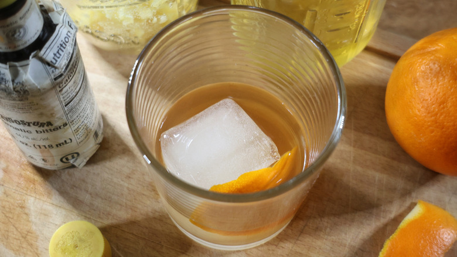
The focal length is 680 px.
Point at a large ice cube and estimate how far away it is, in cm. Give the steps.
Location: (217, 145)
Opposite edges: (163, 152), (270, 139)
Apparent size = √((270 - 163)² + (152 - 139)²) = 108 px
Actual size ≈ 5.0 cm
Depth = focal length · actual size / apparent size = 680 · 5.0 / 108 = 31.5 cm
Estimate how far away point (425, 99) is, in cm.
31.1
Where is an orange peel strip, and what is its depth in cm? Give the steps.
Location: (259, 177)
Opposite edges: (210, 190), (292, 163)
Apparent size = √((292 - 210)² + (190 - 163)²) = 86 px
Actual size ≈ 3.7 cm
Depth = focal length · actual size / apparent size = 680 · 3.7 / 86 = 29.3 cm
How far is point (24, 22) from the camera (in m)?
0.263
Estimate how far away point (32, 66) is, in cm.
27.3
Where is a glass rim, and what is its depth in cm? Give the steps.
Location: (253, 195)
Opposite edges: (127, 112), (345, 114)
Apparent size = √((345 - 127)² + (114 - 112)²) = 218 px
Actual size ≈ 8.4 cm
Depth = focal length · actual size / apparent size = 680 · 8.4 / 218 = 26.2 cm
